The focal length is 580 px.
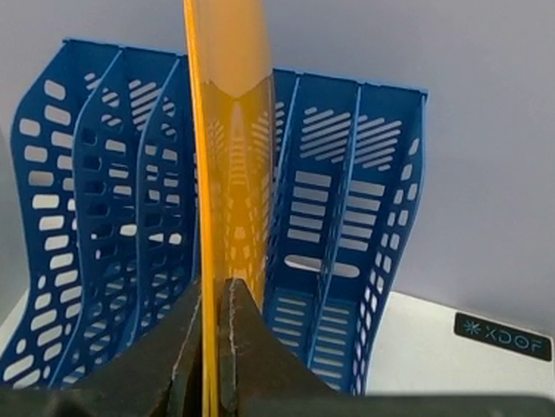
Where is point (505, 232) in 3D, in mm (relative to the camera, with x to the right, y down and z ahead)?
(239, 25, 619)

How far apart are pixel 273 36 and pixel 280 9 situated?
0.089 feet

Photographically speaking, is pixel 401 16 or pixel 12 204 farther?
pixel 12 204

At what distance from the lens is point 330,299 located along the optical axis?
2.250ft

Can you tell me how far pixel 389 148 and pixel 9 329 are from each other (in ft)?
1.506

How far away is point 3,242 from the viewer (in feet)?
1.986

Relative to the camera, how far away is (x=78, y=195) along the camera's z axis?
18.27 inches

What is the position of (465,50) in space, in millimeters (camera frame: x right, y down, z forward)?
(160, -134, 504)

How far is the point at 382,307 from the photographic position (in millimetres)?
459

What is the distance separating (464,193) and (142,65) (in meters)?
0.343

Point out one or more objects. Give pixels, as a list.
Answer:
- rack [346,220]
- folder [221,87]

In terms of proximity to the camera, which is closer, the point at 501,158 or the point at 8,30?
the point at 501,158

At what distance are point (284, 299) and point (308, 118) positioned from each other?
0.817 ft

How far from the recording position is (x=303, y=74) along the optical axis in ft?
1.589

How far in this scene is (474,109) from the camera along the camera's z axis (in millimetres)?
538

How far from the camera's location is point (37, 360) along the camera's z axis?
20.96 inches

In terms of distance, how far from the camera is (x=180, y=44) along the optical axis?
0.581m
